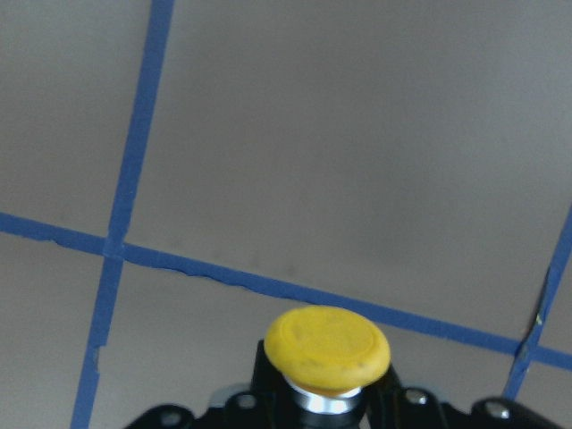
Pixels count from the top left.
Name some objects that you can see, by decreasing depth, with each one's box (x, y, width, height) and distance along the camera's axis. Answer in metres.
1. blue tape: [532, 347, 40, 24]; 0.246 m
2. blue tape: [503, 207, 69, 193]; 0.244 m
3. blue tape: [124, 244, 395, 111]; 0.217 m
4. blue tape: [71, 0, 102, 429]; 0.211 m
5. blue tape: [0, 213, 105, 42]; 0.210 m

